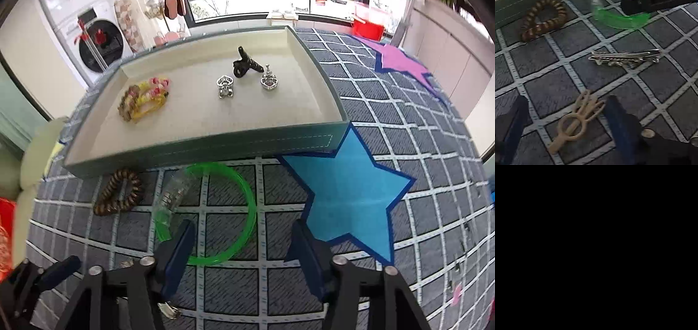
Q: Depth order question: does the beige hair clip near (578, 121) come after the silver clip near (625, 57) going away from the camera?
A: no
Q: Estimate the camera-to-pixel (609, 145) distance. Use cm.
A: 11.9
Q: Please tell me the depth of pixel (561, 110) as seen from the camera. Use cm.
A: 12.8
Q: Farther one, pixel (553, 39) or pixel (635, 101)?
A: pixel (553, 39)
